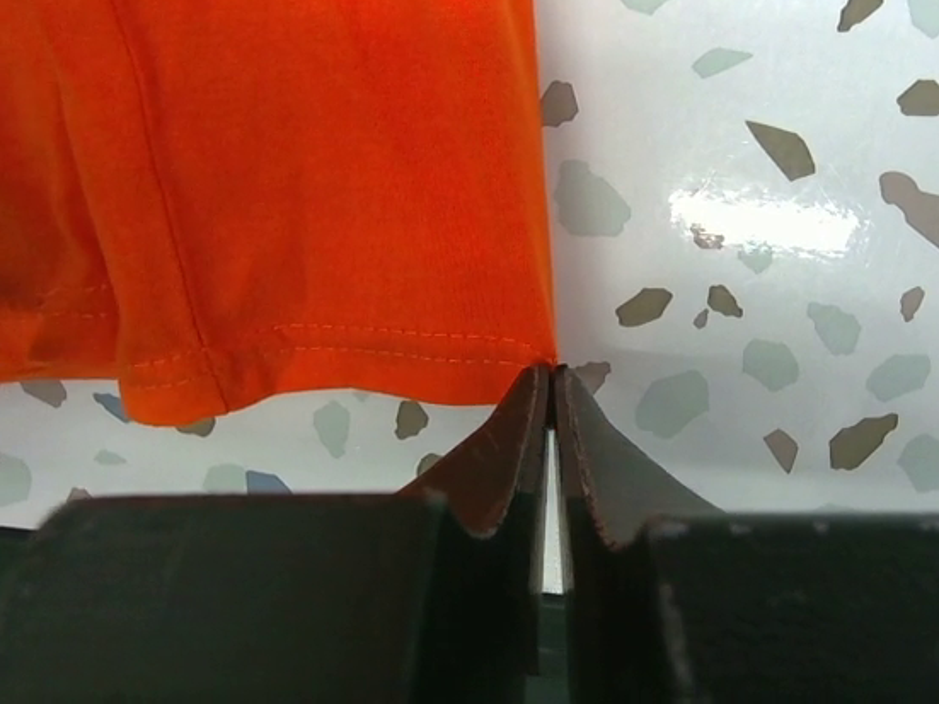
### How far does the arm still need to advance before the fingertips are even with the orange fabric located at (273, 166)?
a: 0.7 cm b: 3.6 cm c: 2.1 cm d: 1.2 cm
b

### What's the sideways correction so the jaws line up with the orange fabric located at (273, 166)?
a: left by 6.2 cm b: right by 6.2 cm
a

